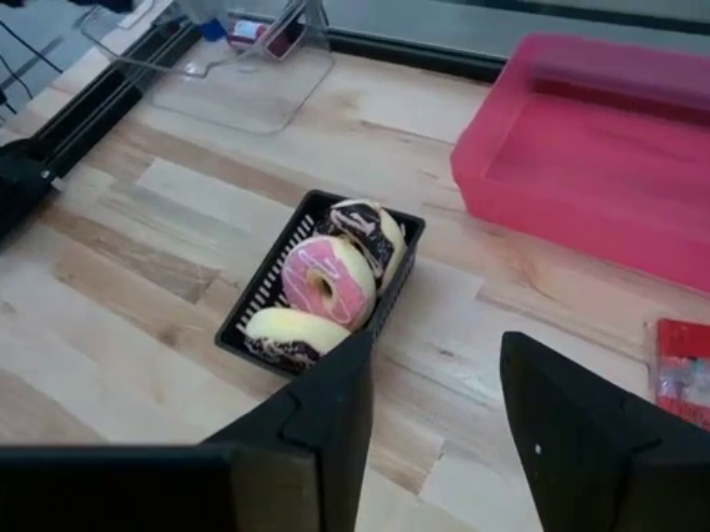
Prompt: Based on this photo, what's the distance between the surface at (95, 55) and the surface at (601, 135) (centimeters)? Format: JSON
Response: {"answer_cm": 70.3}

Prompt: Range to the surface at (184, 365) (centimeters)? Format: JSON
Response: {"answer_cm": 43.6}

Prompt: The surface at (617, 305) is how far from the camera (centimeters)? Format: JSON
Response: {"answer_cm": 36.2}

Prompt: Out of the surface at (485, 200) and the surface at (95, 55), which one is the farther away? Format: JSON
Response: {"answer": "surface at (95, 55)"}

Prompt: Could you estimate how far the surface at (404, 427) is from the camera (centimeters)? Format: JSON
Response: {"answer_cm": 35.7}

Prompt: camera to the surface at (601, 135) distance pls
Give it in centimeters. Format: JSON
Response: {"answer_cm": 44.7}

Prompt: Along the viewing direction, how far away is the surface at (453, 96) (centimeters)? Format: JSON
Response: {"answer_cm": 52.5}

